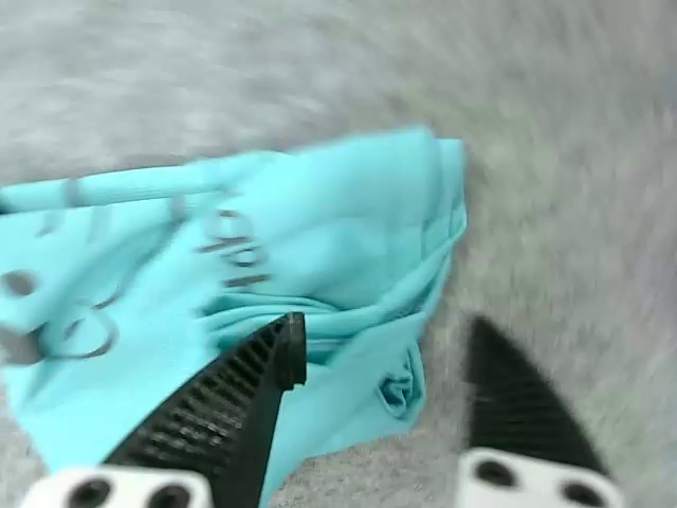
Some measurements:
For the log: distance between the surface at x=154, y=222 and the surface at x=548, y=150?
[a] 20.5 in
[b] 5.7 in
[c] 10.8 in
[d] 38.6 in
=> [b]
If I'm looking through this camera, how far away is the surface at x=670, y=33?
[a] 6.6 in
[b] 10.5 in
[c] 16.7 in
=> [a]
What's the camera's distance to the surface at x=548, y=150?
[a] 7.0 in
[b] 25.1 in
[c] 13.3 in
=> [a]
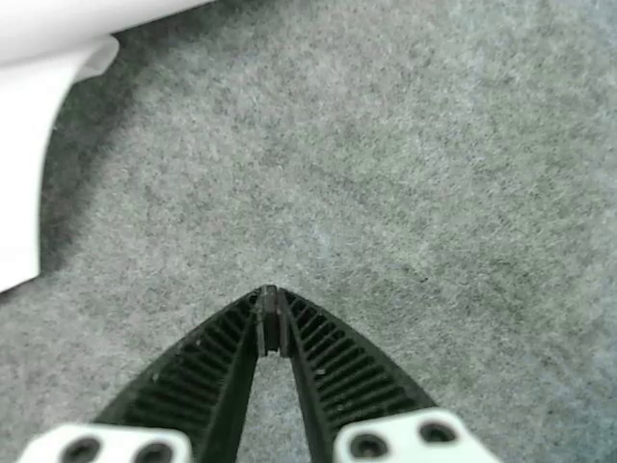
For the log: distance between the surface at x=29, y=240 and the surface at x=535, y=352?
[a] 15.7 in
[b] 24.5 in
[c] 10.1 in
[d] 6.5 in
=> [d]
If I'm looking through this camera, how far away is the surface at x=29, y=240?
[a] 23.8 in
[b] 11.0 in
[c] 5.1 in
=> [c]
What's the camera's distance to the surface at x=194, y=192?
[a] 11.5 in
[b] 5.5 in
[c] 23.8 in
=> [b]
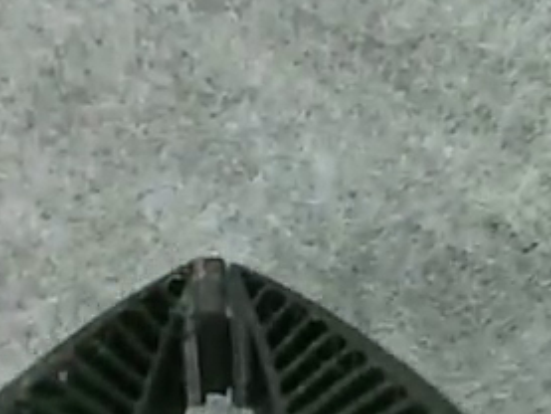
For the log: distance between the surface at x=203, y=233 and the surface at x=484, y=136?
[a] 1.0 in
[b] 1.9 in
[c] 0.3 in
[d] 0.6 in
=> [b]
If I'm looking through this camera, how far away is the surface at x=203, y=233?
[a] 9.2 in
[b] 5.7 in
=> [b]
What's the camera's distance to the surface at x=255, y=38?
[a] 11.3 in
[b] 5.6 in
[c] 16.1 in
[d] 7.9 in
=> [b]
